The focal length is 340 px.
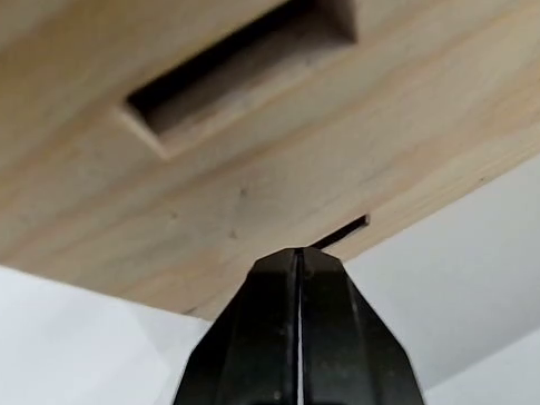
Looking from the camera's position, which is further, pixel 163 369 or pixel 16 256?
pixel 163 369

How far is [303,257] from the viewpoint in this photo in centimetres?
8.4

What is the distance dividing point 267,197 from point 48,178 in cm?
4.4

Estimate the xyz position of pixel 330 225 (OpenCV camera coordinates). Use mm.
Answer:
(21, 8, 113)

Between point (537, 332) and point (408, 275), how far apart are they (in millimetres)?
47

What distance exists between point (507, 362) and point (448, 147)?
0.078 metres

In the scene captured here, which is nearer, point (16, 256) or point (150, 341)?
point (16, 256)

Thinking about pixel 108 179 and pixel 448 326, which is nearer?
pixel 108 179

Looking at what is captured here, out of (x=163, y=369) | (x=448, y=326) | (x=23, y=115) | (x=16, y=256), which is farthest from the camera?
(x=163, y=369)

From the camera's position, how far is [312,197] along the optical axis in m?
0.092

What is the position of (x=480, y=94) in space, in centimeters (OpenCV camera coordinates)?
(5.3, -2.7, 8.4)

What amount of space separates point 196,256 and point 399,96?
0.065 meters

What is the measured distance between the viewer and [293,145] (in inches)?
2.87

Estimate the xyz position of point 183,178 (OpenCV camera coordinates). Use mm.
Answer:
(-17, -5, 69)

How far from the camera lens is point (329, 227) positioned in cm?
11.5

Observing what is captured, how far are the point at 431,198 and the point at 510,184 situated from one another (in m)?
0.040

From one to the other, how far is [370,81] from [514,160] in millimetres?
110

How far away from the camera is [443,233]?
14.1 centimetres

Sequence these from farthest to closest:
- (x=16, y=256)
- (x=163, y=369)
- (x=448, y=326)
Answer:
(x=163, y=369) → (x=448, y=326) → (x=16, y=256)

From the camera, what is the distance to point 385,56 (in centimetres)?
6.4

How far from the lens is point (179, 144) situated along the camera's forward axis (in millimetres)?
63

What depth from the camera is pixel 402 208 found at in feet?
0.423

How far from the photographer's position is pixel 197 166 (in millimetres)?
68
